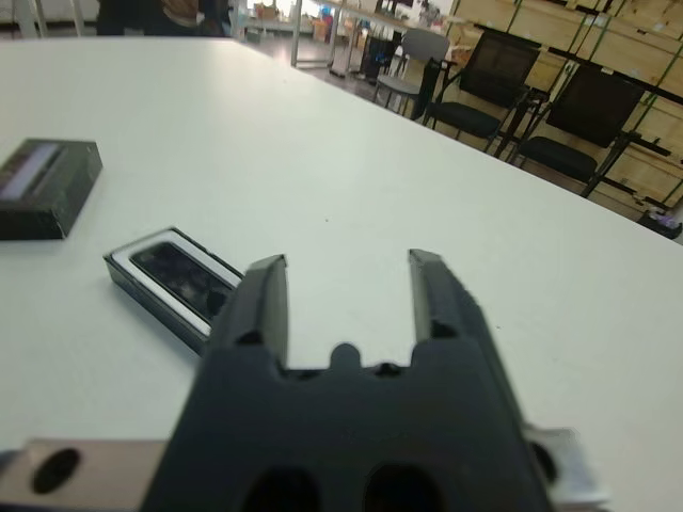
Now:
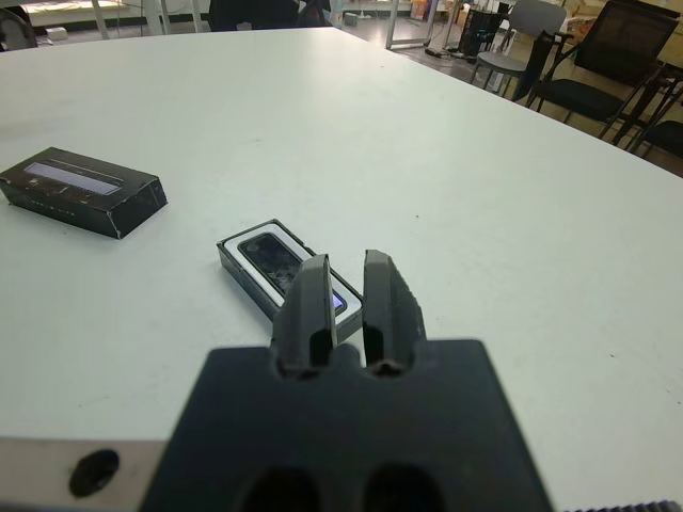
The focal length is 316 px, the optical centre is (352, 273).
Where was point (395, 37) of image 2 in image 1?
[299, 56]
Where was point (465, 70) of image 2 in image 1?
[368, 91]
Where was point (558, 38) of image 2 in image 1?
[444, 65]
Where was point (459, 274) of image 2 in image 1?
[367, 271]
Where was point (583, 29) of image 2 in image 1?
[464, 57]
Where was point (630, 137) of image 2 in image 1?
[508, 151]
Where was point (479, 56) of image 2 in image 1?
[379, 78]
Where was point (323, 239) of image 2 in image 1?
[231, 246]
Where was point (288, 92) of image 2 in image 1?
[186, 101]
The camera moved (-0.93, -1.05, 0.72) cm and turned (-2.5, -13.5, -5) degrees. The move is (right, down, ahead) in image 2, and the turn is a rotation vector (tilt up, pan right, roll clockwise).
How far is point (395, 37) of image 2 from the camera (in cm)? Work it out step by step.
Same point in image 1: (299, 56)
Lens distortion: small
With the camera's turn undone = (299, 56) rotated by (2.5, 13.5, 5) degrees = (394, 35)
Parallax in y = 35 - 37 = -2 px, too small to triangulate
Depth by eye ≈ 341.8 cm
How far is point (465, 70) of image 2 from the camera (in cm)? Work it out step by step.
Same point in image 1: (368, 91)
Lens distortion: small
With the camera's turn undone = (368, 91) rotated by (2.5, 13.5, 5) degrees = (465, 68)
Parallax in y = 68 - 70 = -2 px, too small to triangulate
Depth by eye ≈ 309.2 cm
